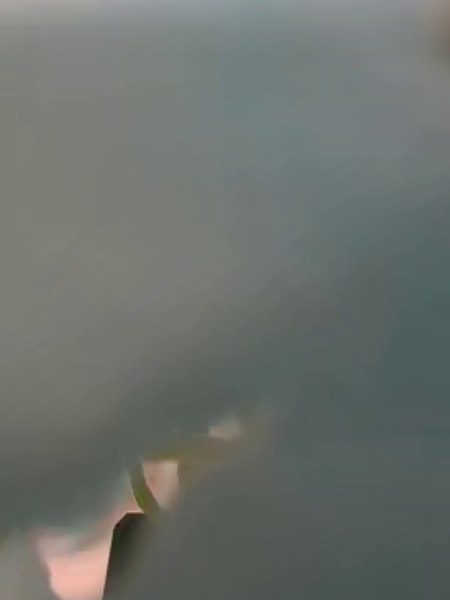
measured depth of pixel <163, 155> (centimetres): 38.8
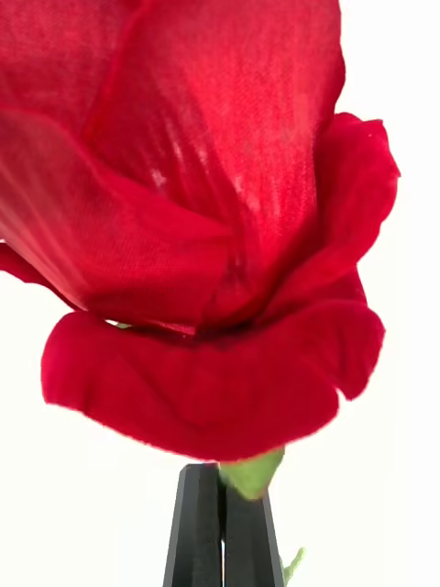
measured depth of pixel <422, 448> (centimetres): 16.7
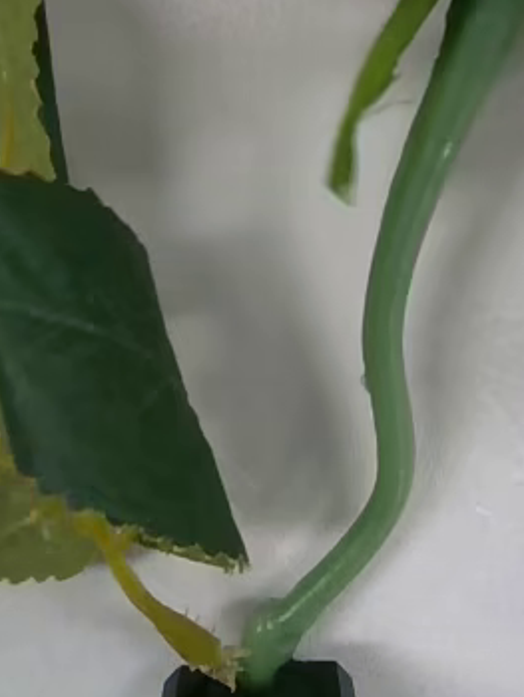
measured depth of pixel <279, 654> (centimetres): 10.4
